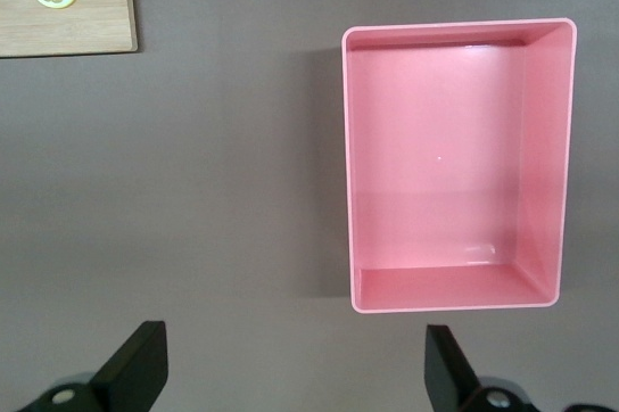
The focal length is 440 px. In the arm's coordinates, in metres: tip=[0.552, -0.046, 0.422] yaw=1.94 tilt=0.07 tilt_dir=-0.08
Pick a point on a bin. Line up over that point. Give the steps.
Bin: pixel (543, 159)
Where the gripper would land: (327, 161)
Error right in the image ≈ 0.257 m
Error up in the image ≈ 0.009 m
Image right, in the arm's axes = (cos(yaw), sin(yaw)) = (cos(1.94), sin(1.94)) = (-0.361, 0.933)
Image up, in the arm's axes = (-sin(yaw), cos(yaw)) = (-0.933, -0.361)
Move = error right × image right + error up × image up = 0.257 × (-0.361, 0.933) + 0.009 × (-0.933, -0.361) = (-0.101, 0.237) m
Target = tip + move = (0.552, -0.046) + (-0.101, 0.237) = (0.451, 0.191) m
Distance to move = √((-0.101)² + 0.237²) = 0.258 m
Lined up before moving (within 0.02 m)? 0.258 ≥ 0.02, so no
